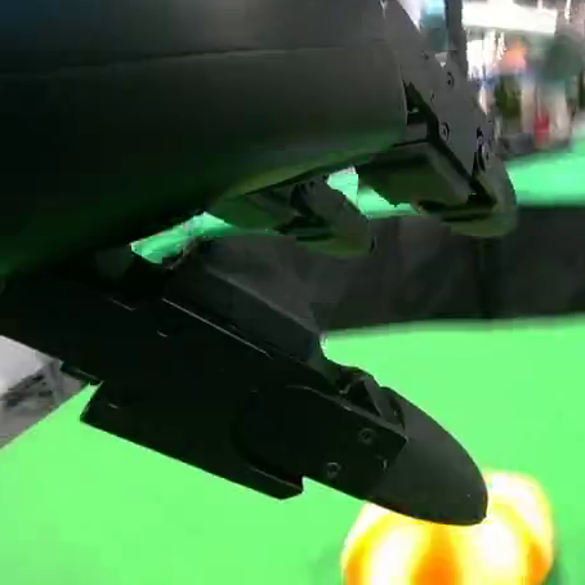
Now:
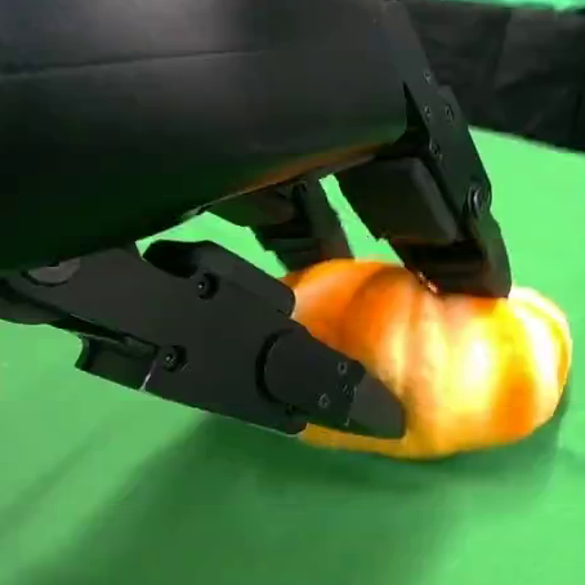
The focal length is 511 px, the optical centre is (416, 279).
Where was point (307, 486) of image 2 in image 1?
out of view
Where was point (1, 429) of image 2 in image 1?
out of view
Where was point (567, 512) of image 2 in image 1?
out of view
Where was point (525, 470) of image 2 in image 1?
out of view
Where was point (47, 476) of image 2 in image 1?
out of view
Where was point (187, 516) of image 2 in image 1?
out of view
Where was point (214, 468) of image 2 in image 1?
out of view
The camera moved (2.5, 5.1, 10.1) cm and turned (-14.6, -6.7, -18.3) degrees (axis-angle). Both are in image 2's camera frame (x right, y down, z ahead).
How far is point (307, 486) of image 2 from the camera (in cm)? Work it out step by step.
Same point in image 1: out of view, so can't triangulate
Depth by eye ~ 15.1 cm
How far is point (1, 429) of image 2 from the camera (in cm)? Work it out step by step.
Same point in image 1: out of view, so can't triangulate
Depth by eye ~ 16.0 cm
